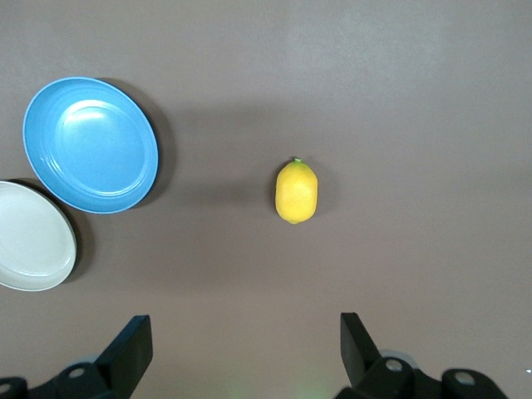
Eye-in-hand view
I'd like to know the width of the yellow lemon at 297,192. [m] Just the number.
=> 0.057
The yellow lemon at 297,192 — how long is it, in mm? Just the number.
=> 92
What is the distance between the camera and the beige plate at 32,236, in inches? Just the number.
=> 20.9
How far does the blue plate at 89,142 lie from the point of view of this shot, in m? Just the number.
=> 0.475
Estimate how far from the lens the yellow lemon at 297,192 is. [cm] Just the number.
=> 42.6
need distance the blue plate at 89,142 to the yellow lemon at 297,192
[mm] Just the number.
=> 317
